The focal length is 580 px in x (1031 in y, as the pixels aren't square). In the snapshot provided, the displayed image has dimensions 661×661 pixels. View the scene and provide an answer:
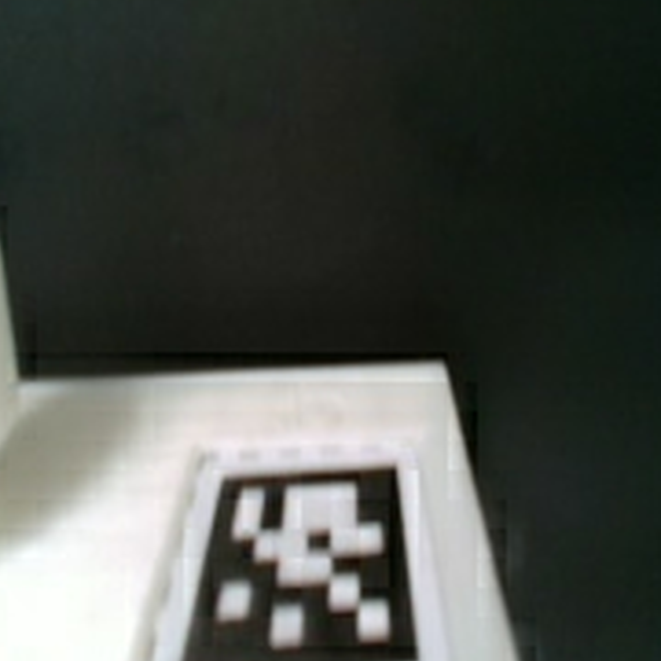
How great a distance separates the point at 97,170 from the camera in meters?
0.09

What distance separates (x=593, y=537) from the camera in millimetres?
99

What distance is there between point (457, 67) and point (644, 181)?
32mm

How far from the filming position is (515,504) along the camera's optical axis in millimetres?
98

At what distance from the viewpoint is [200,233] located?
0.294ft

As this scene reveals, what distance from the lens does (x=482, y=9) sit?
8.4 centimetres

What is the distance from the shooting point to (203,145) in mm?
87

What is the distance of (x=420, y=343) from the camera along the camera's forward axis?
93 millimetres

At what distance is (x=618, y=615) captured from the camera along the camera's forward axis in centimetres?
10.2

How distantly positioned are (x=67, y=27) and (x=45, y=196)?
14mm

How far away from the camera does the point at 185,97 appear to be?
0.283 feet

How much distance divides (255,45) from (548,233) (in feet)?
0.16

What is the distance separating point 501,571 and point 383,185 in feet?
0.14

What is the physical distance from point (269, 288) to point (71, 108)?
3.1 cm

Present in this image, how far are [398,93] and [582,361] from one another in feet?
0.13

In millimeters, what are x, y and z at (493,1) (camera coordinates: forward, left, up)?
(84, -24, 27)

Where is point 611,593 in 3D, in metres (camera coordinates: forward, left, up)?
(0.101, -0.050, -0.026)

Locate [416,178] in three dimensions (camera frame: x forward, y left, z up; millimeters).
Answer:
(88, -13, 13)
